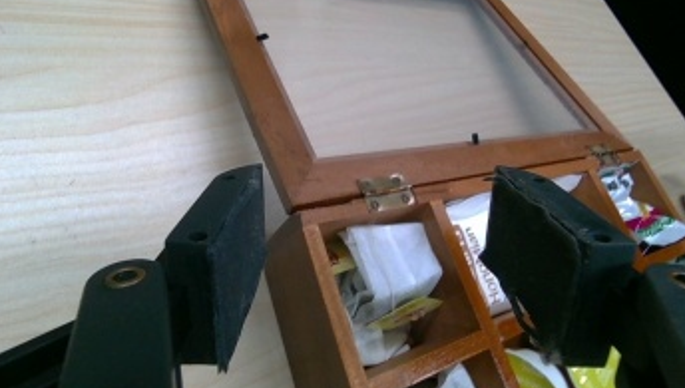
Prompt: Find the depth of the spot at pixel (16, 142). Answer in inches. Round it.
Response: 7 inches.

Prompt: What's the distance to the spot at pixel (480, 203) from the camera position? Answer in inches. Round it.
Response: 9 inches.

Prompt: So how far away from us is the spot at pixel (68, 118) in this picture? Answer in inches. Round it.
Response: 7 inches.

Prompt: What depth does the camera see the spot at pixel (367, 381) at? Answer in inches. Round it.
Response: 6 inches.

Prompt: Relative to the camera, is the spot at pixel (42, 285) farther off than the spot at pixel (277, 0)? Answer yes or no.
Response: No.

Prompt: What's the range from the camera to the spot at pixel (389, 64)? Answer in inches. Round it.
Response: 12 inches.

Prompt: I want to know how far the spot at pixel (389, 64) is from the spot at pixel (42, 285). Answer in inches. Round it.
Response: 9 inches.

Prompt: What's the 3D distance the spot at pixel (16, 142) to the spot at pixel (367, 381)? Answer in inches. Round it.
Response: 7 inches.

